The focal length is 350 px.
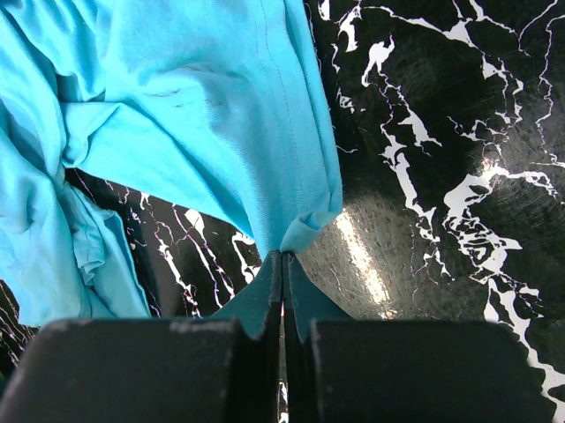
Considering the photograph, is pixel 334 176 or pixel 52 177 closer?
pixel 334 176

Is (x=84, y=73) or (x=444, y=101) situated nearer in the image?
(x=444, y=101)

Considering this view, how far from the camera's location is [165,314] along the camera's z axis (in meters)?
0.301

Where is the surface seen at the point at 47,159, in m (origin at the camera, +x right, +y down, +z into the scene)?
(-0.189, -0.044, 0.270)

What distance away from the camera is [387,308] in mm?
204

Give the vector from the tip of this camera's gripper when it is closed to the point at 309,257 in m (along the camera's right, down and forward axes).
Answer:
(0.016, 0.007, 0.067)

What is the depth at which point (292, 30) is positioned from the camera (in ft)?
0.561

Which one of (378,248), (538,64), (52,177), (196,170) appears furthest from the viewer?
(52,177)

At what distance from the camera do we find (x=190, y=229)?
253 mm

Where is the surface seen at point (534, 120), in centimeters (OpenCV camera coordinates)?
(10.5, -4.0, 14.4)

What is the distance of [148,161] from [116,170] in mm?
32

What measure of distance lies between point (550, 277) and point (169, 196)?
0.223 meters

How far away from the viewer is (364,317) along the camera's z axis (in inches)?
8.39

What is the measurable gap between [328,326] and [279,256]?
0.342 feet

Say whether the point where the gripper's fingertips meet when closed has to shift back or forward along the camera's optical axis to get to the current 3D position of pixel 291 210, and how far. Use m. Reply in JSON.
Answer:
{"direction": "forward", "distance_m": 0.033}

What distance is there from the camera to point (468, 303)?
0.597ft

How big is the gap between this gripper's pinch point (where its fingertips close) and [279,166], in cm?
5.6

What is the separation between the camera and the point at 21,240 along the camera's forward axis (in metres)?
0.319

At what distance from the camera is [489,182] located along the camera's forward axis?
0.522 feet

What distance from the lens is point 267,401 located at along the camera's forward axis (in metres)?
0.065

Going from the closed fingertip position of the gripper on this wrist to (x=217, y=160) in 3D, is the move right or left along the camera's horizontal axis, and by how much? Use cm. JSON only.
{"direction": "left", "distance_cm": 4.1}

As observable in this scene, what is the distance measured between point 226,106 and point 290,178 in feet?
0.167

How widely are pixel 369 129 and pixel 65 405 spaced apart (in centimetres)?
16.9

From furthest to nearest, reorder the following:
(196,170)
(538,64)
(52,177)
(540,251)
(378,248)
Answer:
(52,177) > (196,170) > (378,248) > (540,251) > (538,64)

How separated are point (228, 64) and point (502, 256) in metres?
0.172

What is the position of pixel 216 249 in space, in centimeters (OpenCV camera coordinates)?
(-5.0, 2.5, 24.9)

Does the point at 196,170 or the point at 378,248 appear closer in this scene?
the point at 378,248
